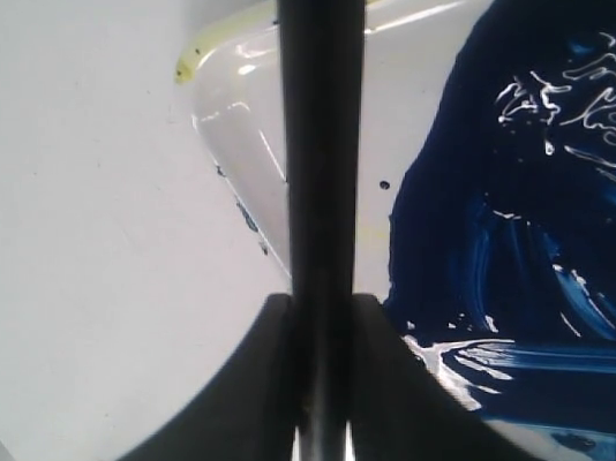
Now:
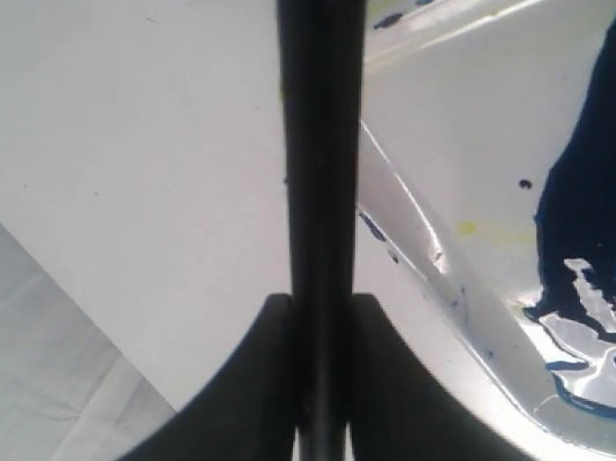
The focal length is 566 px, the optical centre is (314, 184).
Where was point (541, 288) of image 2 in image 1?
[389, 285]
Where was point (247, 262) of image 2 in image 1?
[114, 254]
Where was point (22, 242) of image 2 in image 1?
out of view
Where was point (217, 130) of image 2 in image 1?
[103, 110]
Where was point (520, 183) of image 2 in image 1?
[380, 184]
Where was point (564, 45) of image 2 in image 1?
[425, 63]
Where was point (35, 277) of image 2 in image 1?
out of view
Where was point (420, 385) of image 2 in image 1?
on the gripper
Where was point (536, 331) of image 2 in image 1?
hidden
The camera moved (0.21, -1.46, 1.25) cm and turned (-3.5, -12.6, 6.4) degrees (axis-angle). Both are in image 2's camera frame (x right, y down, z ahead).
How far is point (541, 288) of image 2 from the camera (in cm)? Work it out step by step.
Same point in image 1: (389, 285)
Lens distortion: small
With the camera's turn undone = (389, 285) rotated by (3.5, 12.6, -6.4) degrees = (530, 238)
Parallax in y = 238 - 288 = -50 px
Pixels from centre = 238 - 184 = 54 px
Depth = (focal length * move down - pixels from centre * move ahead) / parallax = (566 * (-1.46) - 54 * 1.25) / (-50) = (-826.36 - 67.5) / (-50) = -893.86 / (-50) = 17.9 cm
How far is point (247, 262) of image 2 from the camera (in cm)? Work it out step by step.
Same point in image 1: (114, 254)
Lens distortion: small
With the camera's turn undone = (114, 254) rotated by (3.5, 12.6, -6.4) degrees = (253, 230)
Parallax in y = 230 - 262 = -32 px
Pixels from centre = 230 - 184 = 46 px
Depth = (focal length * move down - pixels from centre * move ahead) / parallax = (566 * (-1.46) - 46 * 1.25) / (-32) = (-826.36 - 57.5) / (-32) = -883.86 / (-32) = 27.6 cm
